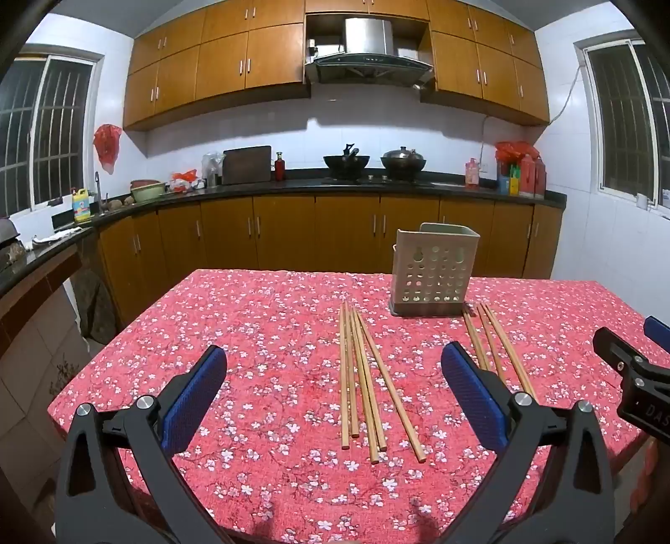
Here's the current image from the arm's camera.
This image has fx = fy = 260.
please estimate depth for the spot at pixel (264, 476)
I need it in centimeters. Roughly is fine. About 16 centimeters
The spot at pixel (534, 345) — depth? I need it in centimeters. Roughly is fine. About 30 centimeters
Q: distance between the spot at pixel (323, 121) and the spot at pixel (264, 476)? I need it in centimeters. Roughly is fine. About 208 centimeters
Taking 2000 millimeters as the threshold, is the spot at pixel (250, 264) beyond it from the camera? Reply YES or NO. NO
